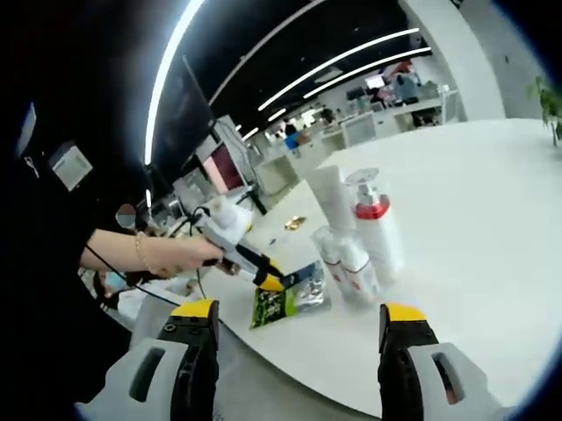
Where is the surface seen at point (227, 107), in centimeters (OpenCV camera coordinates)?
(-171.5, -294.1, 409.1)

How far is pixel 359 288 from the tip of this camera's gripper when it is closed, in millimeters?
109

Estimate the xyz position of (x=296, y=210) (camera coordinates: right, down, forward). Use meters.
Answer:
(0.016, -0.022, 0.658)

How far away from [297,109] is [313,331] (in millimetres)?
5461

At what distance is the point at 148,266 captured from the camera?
0.800ft

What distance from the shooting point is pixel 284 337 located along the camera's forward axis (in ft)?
0.803

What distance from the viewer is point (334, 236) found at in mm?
211

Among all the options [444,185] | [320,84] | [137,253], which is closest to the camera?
[137,253]

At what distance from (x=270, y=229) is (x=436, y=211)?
50.6 centimetres

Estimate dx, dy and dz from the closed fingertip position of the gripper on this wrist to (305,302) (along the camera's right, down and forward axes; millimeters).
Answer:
(11, 90, 163)

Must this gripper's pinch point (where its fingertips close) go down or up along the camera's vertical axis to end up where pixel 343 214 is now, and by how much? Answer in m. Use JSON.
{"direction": "up", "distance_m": 0.059}

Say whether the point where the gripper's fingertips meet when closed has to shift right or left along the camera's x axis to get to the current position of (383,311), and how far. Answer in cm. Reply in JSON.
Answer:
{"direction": "right", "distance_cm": 4.4}

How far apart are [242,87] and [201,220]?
4501 millimetres

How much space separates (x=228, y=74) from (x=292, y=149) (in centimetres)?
211.8

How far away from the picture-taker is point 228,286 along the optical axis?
0.453 meters

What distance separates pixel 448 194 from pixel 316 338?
392mm

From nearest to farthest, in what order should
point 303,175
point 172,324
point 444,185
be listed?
point 172,324, point 444,185, point 303,175

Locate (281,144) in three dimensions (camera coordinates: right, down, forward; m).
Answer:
(-0.193, -1.339, 3.202)

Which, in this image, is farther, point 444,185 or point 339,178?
point 444,185

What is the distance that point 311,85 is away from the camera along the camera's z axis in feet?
13.827

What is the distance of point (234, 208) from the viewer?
28.5 centimetres

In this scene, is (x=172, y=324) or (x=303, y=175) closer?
(x=172, y=324)

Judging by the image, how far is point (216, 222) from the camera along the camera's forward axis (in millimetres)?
278

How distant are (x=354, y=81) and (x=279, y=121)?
2.478 metres

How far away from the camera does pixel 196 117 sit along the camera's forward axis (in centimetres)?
57.2

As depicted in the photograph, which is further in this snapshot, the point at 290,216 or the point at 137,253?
the point at 290,216

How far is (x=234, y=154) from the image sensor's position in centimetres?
72.4
